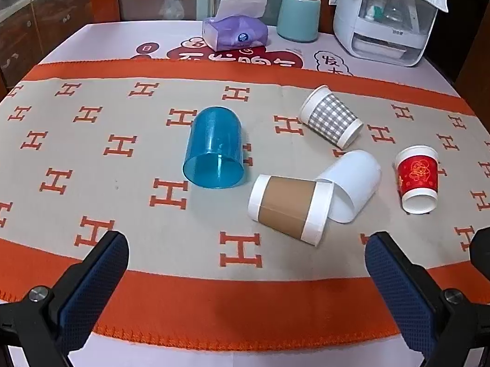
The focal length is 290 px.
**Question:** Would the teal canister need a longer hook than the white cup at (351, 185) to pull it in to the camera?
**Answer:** yes

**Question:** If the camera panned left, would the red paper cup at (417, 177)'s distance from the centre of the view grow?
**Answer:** yes

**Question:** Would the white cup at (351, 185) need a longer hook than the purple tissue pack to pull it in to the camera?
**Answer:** no

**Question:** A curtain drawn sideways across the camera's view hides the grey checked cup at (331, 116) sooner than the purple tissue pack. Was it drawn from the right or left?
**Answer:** right

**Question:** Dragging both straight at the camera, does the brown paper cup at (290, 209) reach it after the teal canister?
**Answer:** no

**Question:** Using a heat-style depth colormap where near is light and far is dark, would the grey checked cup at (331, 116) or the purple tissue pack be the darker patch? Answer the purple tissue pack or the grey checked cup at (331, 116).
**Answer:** the purple tissue pack

